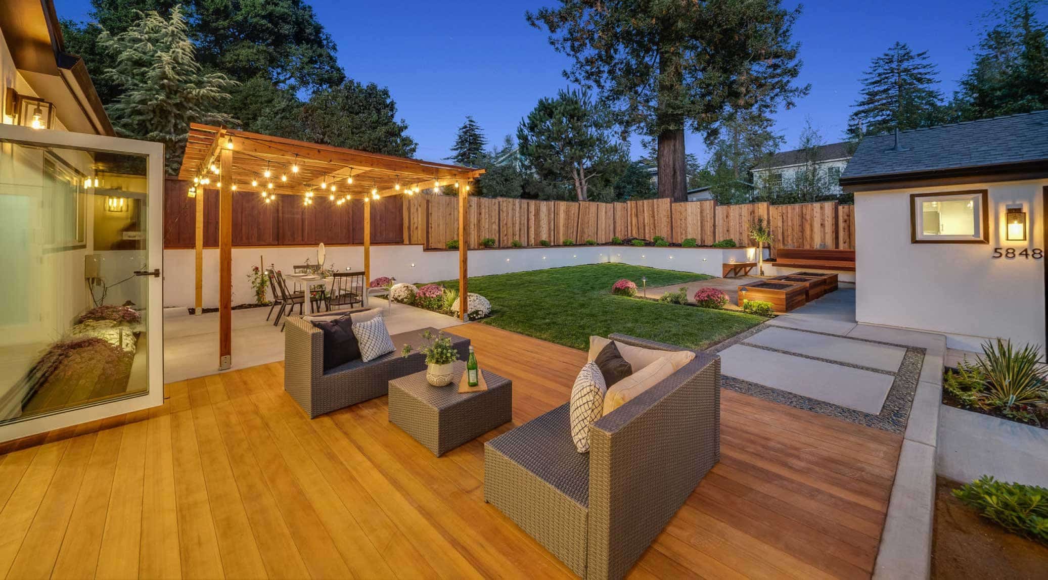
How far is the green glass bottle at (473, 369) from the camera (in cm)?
272.1
